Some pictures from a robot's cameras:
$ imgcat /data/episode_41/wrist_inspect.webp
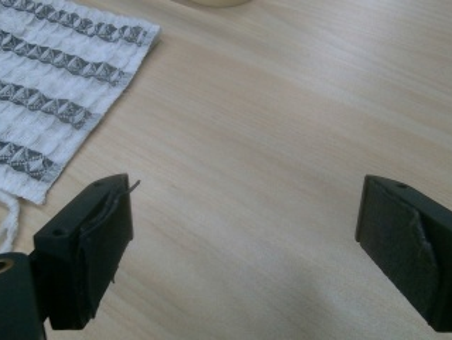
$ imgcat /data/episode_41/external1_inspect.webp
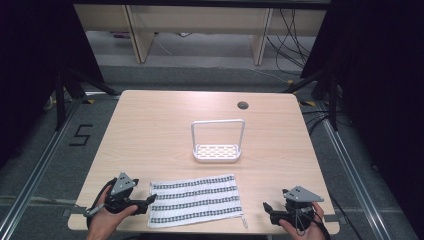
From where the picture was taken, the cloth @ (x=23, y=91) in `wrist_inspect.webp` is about 7 in away.
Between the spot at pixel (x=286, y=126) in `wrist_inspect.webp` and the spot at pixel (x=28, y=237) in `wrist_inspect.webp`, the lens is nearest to the spot at pixel (x=28, y=237) in `wrist_inspect.webp`.
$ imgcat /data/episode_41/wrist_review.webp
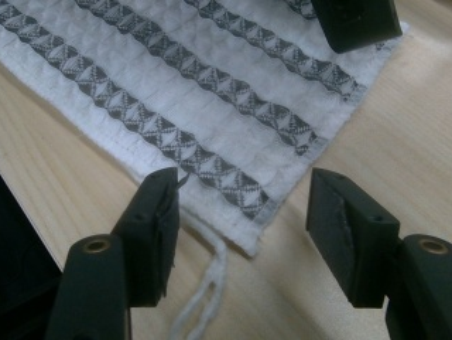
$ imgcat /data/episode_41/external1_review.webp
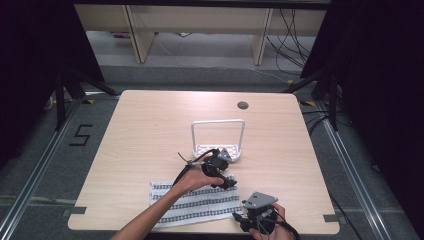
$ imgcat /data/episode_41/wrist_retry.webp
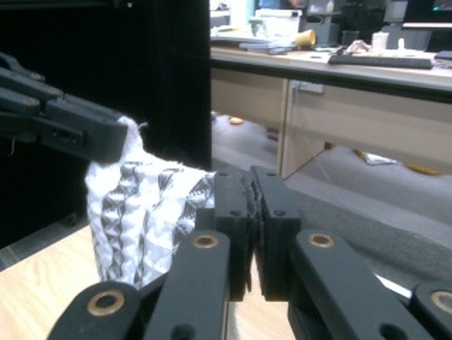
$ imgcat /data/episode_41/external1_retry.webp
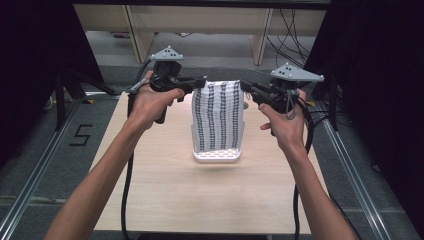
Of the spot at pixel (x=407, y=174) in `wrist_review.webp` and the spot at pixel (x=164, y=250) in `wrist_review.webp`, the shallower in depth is the spot at pixel (x=164, y=250) in `wrist_review.webp`.
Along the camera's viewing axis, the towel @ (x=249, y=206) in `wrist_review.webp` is 5 in out.
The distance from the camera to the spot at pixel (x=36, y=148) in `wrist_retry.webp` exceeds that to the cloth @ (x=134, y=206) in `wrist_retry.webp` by 40 in.
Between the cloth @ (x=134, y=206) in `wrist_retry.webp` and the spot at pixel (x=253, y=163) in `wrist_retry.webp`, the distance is 75 in.
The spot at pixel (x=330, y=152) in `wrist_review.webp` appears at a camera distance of 5 in.
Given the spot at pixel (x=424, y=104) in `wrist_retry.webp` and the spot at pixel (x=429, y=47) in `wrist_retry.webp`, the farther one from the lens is the spot at pixel (x=429, y=47) in `wrist_retry.webp`.
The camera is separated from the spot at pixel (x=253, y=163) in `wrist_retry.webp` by 80 in.
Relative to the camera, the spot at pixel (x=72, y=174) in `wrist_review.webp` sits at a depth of 5 in.
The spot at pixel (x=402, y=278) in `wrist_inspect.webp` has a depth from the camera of 3 in.
